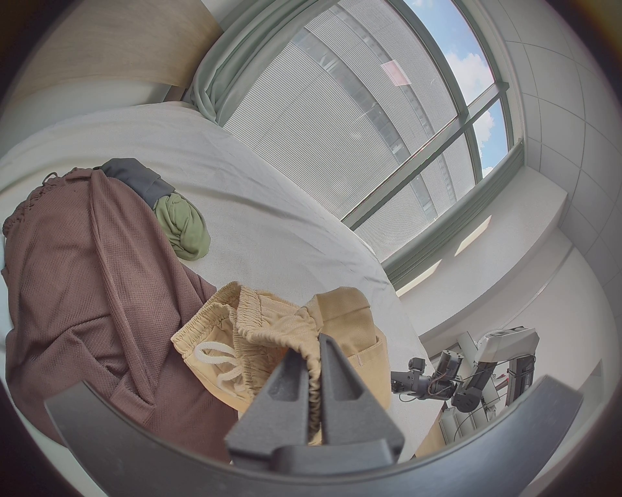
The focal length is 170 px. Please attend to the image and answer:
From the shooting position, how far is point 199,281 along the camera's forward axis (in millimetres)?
228

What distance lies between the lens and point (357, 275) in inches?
31.92

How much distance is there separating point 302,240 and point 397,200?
1.25m

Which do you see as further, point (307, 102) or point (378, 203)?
point (378, 203)

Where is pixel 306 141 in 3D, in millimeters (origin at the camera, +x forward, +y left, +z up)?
(1081, 29, 772)

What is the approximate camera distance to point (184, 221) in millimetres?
235

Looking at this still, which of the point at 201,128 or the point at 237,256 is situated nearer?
the point at 237,256

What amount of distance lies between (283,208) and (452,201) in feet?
6.49

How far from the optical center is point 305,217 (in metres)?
0.81

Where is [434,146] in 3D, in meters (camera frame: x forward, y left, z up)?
(1.117, -1.091, 0.897)

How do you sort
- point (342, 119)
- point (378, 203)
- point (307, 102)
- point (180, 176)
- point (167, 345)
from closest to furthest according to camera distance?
point (167, 345)
point (180, 176)
point (307, 102)
point (342, 119)
point (378, 203)

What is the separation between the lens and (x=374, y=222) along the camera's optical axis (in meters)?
1.54

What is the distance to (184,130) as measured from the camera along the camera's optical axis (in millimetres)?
470

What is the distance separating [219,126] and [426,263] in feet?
8.20

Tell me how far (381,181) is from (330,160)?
527 mm

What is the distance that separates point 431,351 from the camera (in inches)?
69.70

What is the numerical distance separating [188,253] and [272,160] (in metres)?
1.10

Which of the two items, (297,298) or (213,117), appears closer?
(297,298)

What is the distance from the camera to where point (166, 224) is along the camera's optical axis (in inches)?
8.53

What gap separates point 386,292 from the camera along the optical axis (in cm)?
103.4

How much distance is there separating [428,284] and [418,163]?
1.42 m

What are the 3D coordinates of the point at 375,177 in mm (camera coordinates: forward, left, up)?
(1368, -581, 633)

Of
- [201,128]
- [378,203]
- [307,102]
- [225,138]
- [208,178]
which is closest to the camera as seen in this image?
[208,178]
